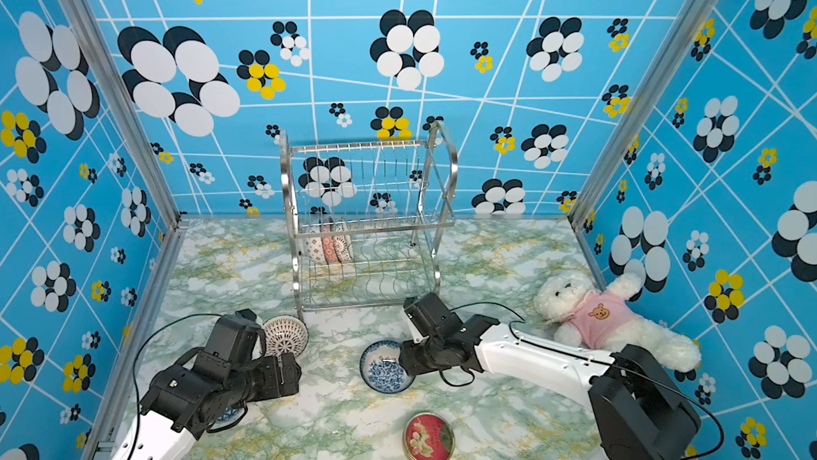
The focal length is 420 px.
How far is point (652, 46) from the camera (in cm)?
89.0
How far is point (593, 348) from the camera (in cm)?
92.0
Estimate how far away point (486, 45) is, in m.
0.902
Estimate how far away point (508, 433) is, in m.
0.850
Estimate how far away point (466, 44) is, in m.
0.903
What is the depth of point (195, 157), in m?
1.112
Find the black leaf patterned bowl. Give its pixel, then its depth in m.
(331, 256), 1.002 m
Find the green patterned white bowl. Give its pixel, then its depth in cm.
(314, 244), 98.8 cm
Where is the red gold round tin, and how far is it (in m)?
(429, 440), 0.806 m
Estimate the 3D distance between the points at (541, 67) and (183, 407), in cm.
96.0
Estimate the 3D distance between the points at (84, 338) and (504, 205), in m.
1.123
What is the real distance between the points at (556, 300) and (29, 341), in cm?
105.8
